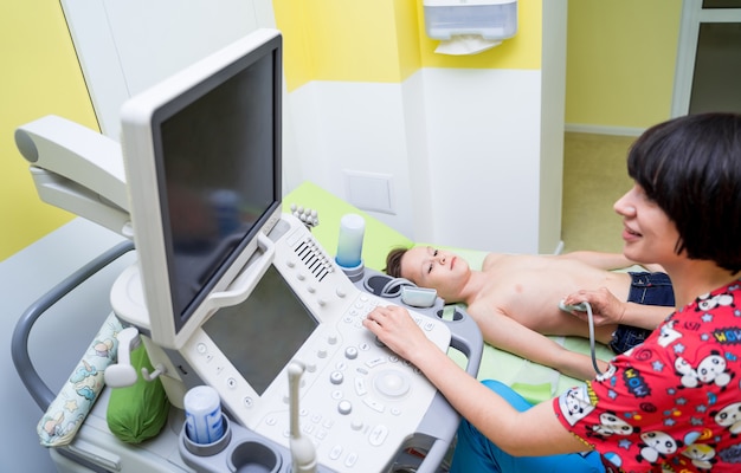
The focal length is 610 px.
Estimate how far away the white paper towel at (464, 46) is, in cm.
205.9
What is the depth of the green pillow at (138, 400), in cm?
112.4
